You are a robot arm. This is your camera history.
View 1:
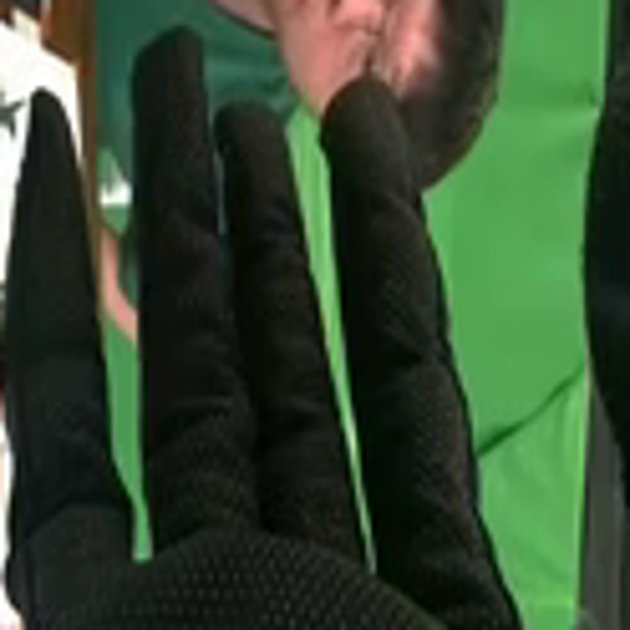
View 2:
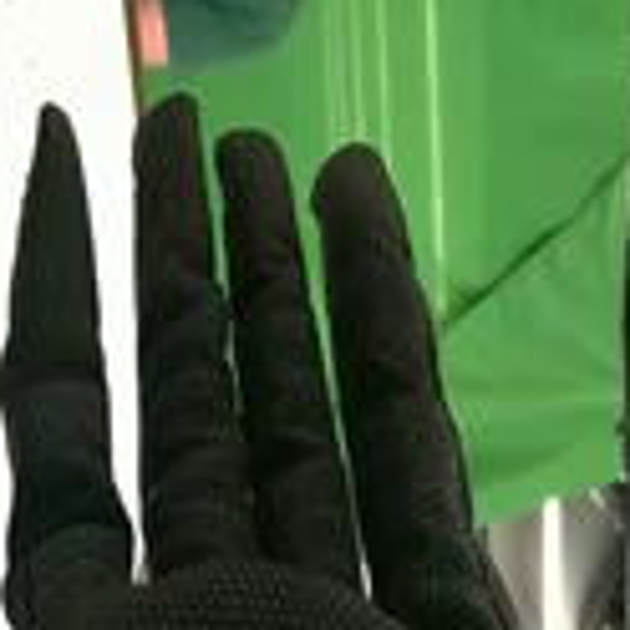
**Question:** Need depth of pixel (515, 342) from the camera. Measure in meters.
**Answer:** 1.52

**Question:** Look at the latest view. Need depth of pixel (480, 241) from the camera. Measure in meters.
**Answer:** 1.46

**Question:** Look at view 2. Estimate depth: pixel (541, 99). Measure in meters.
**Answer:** 1.45

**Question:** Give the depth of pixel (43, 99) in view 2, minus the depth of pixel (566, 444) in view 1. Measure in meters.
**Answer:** -1.20

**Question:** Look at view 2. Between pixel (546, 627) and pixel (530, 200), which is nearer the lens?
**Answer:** pixel (530, 200)

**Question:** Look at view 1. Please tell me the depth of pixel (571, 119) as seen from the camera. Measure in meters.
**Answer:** 1.47

